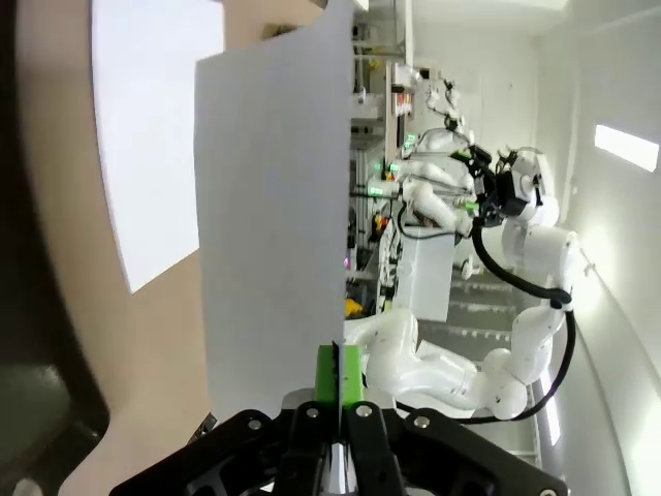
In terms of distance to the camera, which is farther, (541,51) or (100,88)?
(541,51)

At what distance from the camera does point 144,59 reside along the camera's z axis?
292 mm

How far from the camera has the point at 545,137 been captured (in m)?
4.018

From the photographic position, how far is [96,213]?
0.274m

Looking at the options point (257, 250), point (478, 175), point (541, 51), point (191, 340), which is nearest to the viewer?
point (257, 250)

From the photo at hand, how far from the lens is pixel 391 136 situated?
7.247 feet

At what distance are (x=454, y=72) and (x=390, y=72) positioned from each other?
3.066 m

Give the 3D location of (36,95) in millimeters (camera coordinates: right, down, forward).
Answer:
(-211, -114, 193)

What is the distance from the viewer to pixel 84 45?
0.222 metres

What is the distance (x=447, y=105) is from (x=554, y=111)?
1378 mm

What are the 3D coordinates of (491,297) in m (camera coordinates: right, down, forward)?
(2.506, 0.684, 5.367)

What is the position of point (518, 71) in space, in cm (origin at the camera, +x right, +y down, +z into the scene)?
(248.3, -235.7, 403.2)

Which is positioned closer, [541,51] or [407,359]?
[407,359]

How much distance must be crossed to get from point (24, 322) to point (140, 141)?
196mm

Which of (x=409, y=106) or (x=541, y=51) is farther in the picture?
(x=541, y=51)

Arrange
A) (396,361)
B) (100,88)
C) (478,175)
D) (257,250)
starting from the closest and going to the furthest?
(257,250)
(100,88)
(478,175)
(396,361)

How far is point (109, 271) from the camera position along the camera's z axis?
296 millimetres

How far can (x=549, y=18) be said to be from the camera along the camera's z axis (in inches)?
126.54

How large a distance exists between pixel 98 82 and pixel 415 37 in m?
4.869

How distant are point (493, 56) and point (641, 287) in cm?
344.6

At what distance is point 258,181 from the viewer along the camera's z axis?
0.478 feet

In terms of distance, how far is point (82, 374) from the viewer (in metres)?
0.256

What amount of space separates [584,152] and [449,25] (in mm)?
2331
